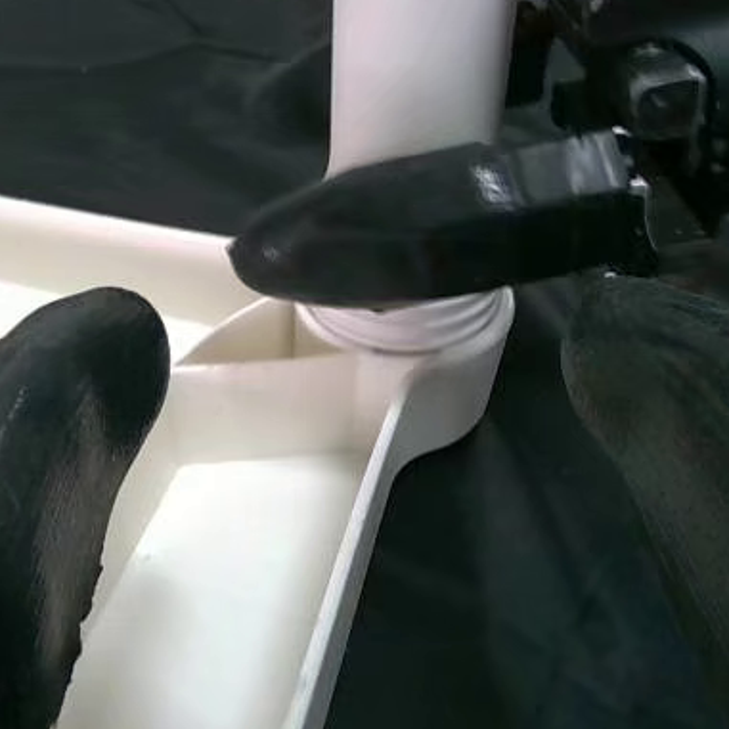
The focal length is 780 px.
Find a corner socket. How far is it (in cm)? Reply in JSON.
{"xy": [397, 333], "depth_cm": 17.6}
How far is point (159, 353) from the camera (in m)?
0.100
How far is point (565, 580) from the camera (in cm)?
17.8
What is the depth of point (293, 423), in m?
0.193
